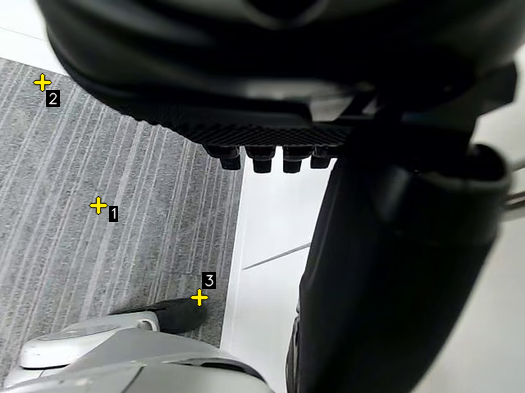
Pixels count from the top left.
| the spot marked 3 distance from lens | 59.6 centimeters |
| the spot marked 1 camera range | 56.6 centimeters |
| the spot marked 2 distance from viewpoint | 59.0 centimeters |
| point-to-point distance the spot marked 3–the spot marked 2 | 65.1 centimeters |
